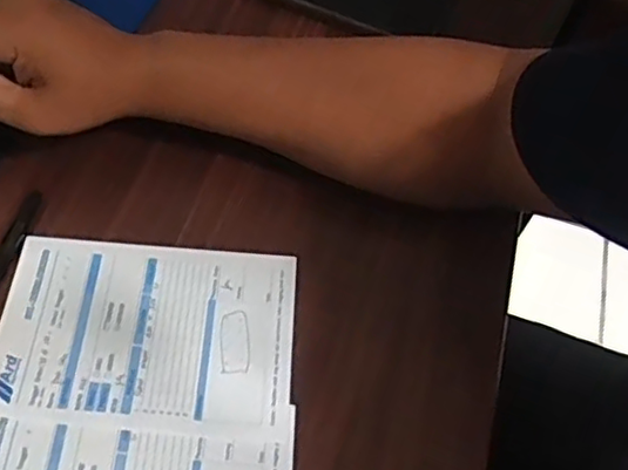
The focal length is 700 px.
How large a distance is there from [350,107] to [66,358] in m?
0.213

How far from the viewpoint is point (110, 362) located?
38.8 centimetres

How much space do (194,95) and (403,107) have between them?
0.409ft

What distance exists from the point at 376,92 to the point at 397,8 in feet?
0.590

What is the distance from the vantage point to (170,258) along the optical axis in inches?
16.54

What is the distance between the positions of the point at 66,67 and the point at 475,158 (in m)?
0.242

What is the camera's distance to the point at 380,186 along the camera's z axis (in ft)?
1.425

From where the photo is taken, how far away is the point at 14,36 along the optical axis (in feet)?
1.218

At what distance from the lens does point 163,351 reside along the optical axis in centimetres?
39.5

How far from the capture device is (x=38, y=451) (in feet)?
1.197

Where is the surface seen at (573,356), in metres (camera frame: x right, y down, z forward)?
(0.213, 0.097, 0.621)

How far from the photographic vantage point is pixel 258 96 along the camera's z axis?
0.411 m

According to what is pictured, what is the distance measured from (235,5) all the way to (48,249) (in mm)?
246

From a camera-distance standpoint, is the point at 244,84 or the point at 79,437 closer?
the point at 79,437

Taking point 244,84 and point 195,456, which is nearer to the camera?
point 195,456

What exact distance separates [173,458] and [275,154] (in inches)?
7.41

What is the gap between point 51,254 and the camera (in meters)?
0.414

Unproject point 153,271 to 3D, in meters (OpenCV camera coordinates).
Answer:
(-0.096, 0.021, 0.415)

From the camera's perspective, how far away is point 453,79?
0.396 m

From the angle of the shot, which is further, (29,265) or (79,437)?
(29,265)

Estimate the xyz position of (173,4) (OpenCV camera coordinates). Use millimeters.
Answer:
(-118, -194, 562)
